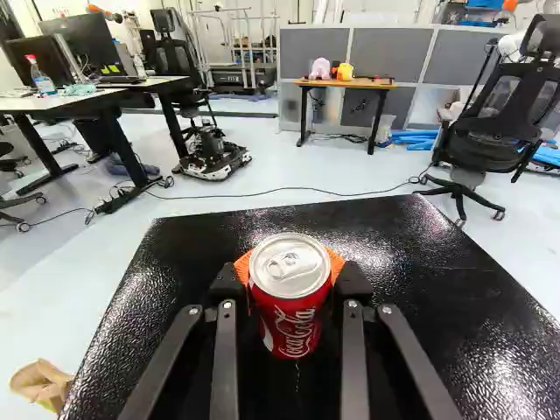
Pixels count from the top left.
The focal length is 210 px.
### How about the red can, does it exceed 11 cm across?
No

### Report the depth value at the red can. [cm]
14.9 cm

